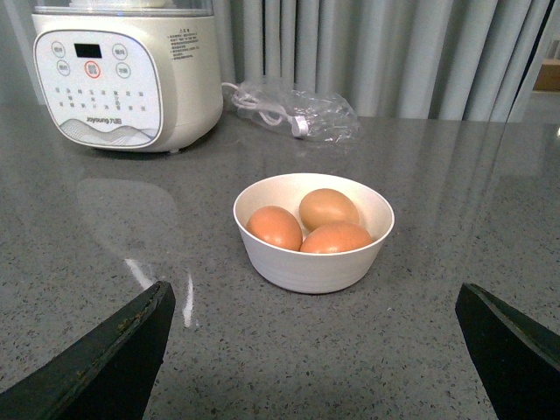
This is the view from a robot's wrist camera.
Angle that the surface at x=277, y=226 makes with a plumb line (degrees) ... 77
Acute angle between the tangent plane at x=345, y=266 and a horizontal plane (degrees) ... 74
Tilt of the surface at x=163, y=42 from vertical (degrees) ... 12
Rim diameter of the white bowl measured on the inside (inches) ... 4.4
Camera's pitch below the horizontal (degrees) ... 30
